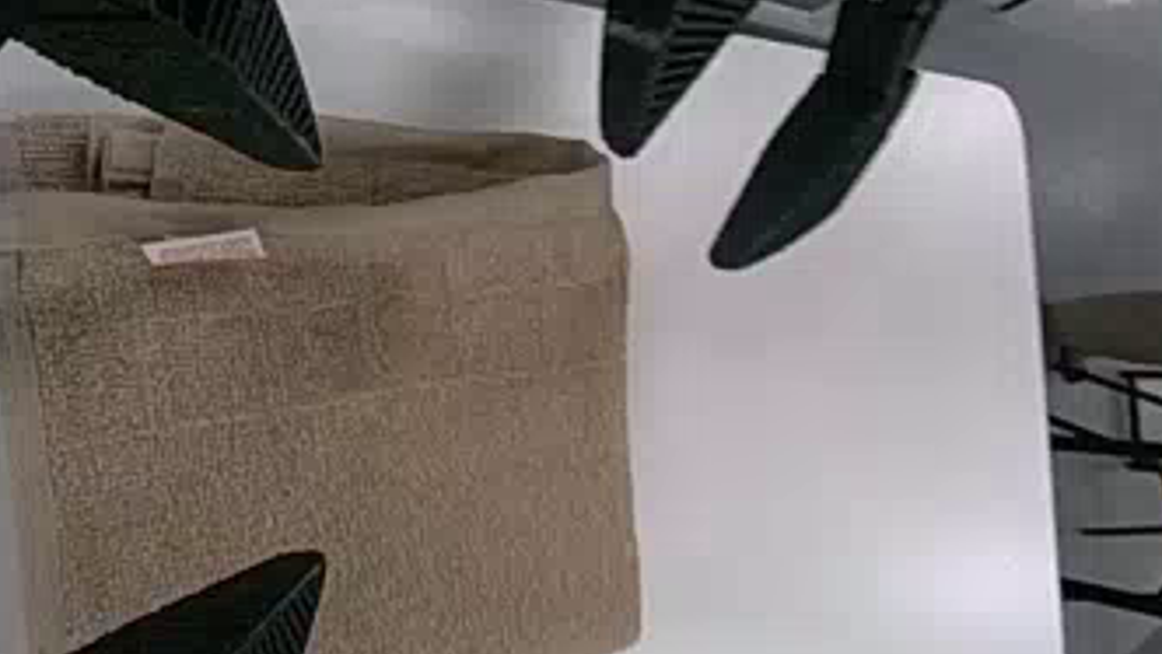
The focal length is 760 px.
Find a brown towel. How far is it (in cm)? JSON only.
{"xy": [348, 396], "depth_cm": 24.7}
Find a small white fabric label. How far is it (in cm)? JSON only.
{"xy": [232, 246], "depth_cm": 22.8}
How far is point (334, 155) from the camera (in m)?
0.251
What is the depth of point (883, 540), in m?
0.438
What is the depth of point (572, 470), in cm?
29.2
